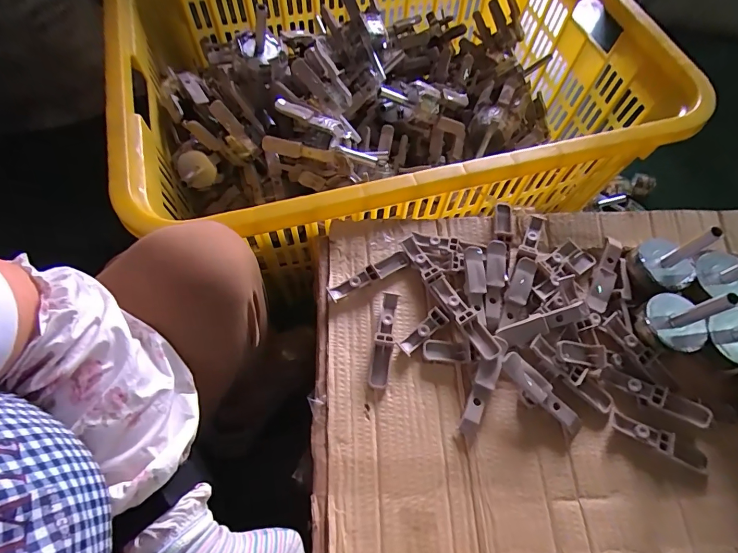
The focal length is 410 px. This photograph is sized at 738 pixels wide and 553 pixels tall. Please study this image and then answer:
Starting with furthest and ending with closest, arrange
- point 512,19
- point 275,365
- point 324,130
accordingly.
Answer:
point 512,19, point 275,365, point 324,130

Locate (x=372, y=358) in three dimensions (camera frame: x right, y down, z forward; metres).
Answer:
(0.004, 0.083, 0.415)

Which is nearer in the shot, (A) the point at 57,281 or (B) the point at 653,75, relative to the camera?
(A) the point at 57,281

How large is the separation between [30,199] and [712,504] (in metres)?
1.507

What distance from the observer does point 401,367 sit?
1.354ft

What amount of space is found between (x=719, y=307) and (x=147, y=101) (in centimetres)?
83.4

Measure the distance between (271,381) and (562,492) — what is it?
43.8cm

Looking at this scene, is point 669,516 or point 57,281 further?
point 669,516

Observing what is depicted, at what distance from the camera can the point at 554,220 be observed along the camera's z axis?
49.1cm

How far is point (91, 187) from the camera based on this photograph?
44.01 inches

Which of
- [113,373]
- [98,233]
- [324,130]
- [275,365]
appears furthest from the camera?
[98,233]

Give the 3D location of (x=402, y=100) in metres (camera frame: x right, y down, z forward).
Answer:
(0.059, -0.311, 0.722)

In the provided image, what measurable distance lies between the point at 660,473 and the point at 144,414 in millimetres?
462

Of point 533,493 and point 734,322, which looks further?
point 734,322

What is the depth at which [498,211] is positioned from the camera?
49.0 centimetres

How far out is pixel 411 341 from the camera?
42.1cm

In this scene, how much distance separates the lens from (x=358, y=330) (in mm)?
429

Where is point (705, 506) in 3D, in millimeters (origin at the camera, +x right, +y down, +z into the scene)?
(315, 216, 382)

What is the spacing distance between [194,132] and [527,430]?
61.1 cm

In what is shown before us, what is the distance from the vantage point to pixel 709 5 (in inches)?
54.44

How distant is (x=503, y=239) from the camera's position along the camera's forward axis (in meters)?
0.477

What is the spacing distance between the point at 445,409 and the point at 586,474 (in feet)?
0.471

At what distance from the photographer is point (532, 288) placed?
0.447 meters
